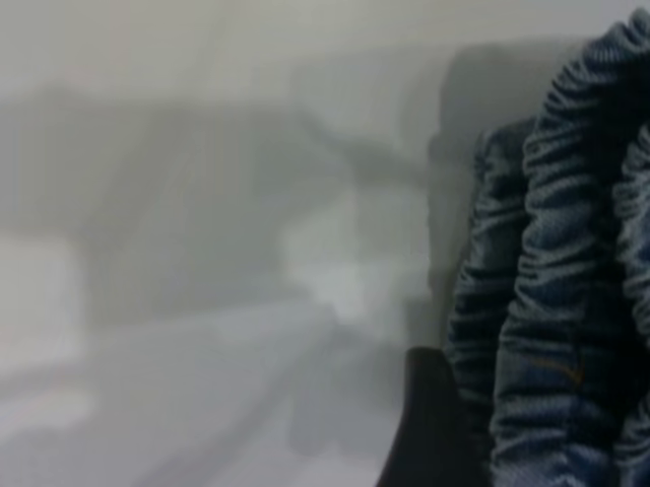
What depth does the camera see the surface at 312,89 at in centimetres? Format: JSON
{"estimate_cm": 16.7}
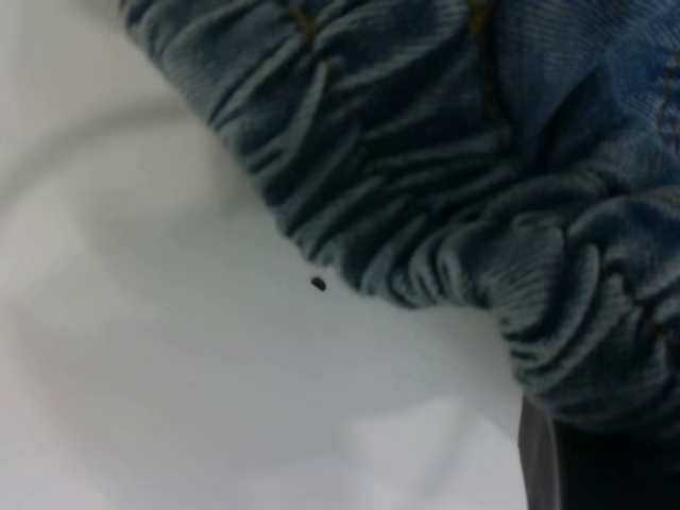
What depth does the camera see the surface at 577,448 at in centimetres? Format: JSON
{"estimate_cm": 9.7}
